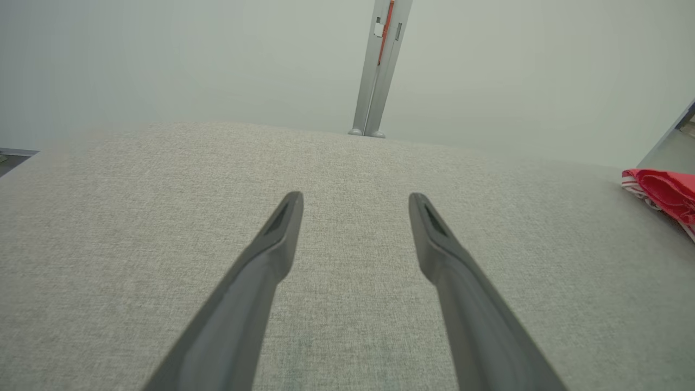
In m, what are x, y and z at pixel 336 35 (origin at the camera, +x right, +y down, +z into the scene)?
(-0.024, -0.334, 0.580)

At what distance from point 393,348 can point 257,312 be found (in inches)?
5.07

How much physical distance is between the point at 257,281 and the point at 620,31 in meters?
0.98

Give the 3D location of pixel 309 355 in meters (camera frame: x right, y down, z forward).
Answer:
(-0.022, 0.099, 0.151)

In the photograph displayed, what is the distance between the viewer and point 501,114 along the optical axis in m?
0.72

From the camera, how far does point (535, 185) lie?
350 millimetres

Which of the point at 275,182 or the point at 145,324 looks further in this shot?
the point at 275,182

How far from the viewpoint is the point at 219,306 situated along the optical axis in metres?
0.06

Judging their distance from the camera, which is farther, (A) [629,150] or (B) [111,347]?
(A) [629,150]

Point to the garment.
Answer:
[664, 193]

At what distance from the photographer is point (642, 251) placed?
274 millimetres

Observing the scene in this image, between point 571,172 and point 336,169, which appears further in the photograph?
point 571,172

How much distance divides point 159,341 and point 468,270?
0.17 meters

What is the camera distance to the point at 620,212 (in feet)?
1.10

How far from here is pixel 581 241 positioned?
0.27 meters

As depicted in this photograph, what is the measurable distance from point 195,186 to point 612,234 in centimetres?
45.1

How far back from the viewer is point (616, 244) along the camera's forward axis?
0.28 meters

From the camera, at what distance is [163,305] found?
0.523 feet
